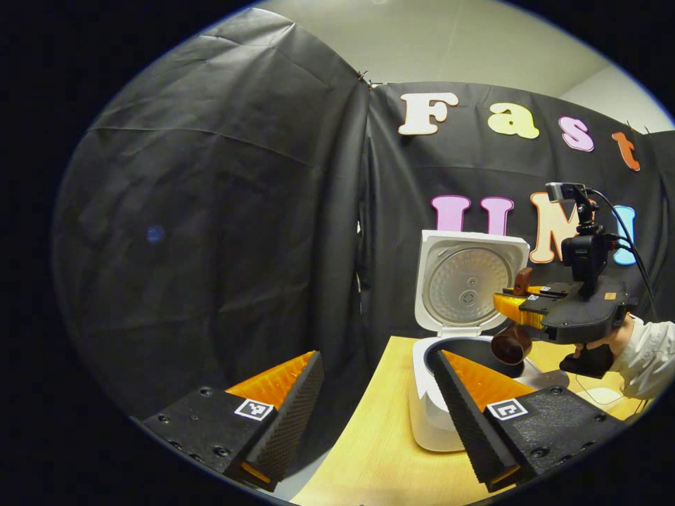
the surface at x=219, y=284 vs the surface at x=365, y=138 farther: the surface at x=365, y=138
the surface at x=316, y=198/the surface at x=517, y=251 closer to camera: the surface at x=517, y=251
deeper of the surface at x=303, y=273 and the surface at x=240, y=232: the surface at x=303, y=273
